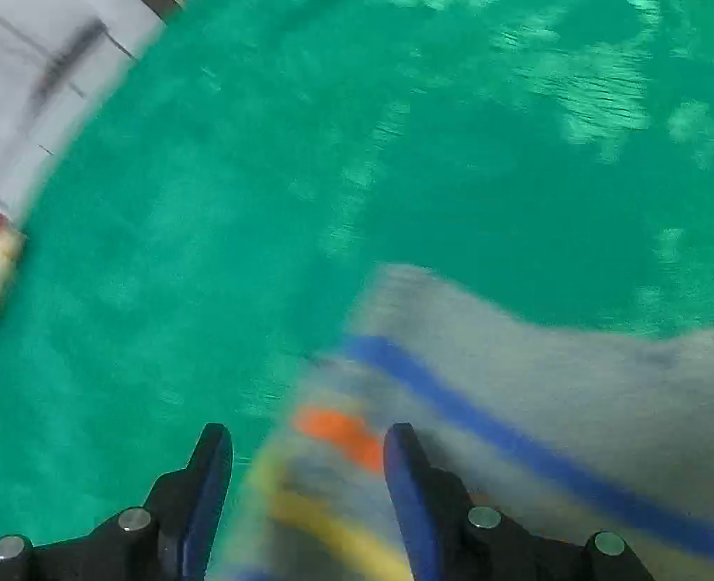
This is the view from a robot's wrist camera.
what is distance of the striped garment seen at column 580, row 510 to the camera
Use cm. approximately 8.4 centimetres
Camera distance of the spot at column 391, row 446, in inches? approximately 4.1 inches
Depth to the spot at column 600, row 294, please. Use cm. approximately 10.9 centimetres
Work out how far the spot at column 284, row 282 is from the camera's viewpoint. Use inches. approximately 6.9 inches
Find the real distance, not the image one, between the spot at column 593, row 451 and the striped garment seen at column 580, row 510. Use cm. approximately 1.5 centimetres
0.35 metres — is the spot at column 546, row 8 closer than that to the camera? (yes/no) yes
